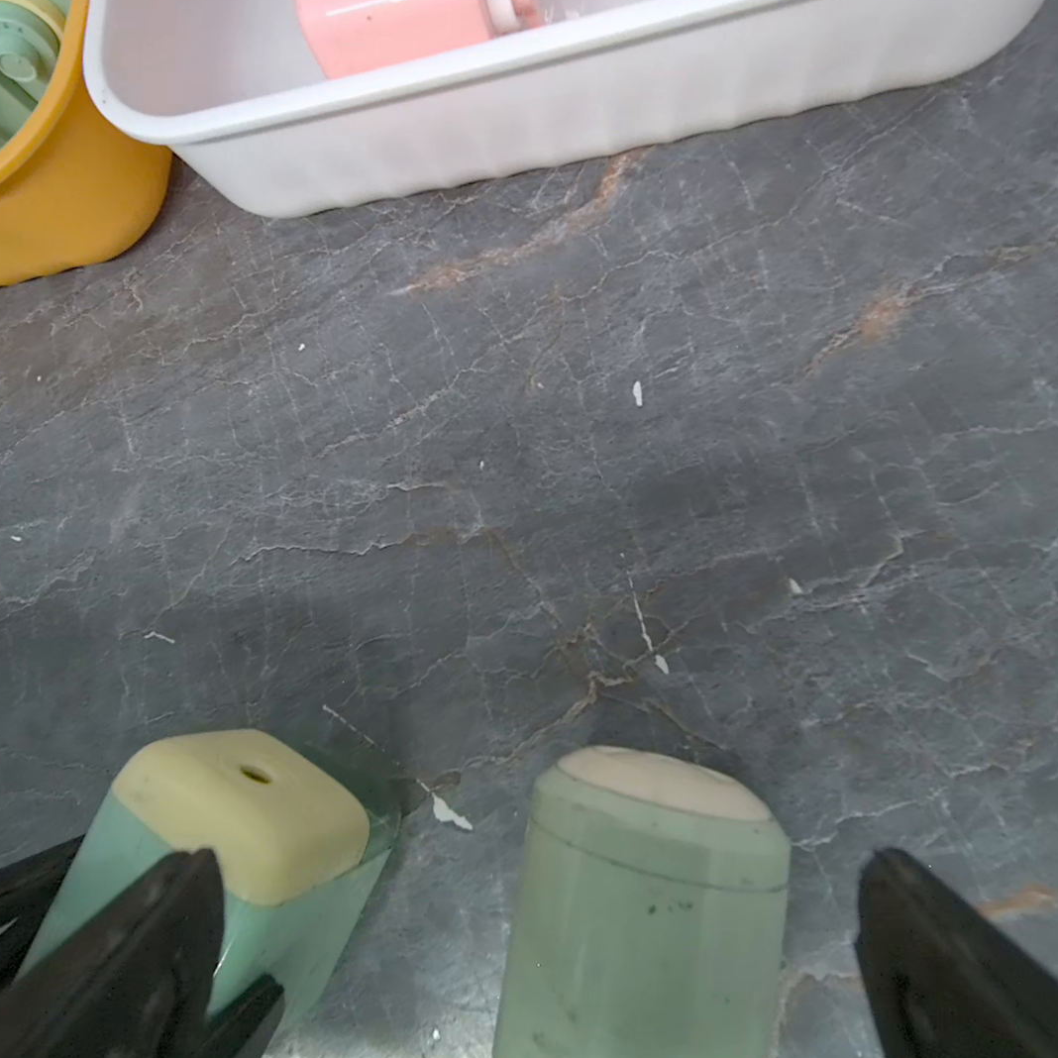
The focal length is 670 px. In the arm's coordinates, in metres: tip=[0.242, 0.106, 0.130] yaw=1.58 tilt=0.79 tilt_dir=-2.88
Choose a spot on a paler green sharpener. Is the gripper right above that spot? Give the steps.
Paler green sharpener: at (633, 942)
Spot straight below the gripper: (583, 842)
Gap right in the image ≈ 0.009 m
Gap up in the image ≈ -0.015 m
Image right, in the arm's axes = (cos(yaw), sin(yaw)) = (cos(1.58), sin(1.58)) = (-0.009, 1.000)
Image up, in the arm's axes = (-sin(yaw), cos(yaw)) = (-1.000, -0.009)
Move = gap right · image right + gap up · image up = 0.009 · (-0.009, 1.000) + (-0.015) · (-1.000, -0.009) = (0.015, 0.009) m
Target = tip + move = (0.242, 0.106) + (0.015, 0.009) = (0.257, 0.115) m
Length of the move = √(0.015² + 0.009²) = 0.017 m
Lined up (within 0.02 m)? 0.017 < 0.02, so yes
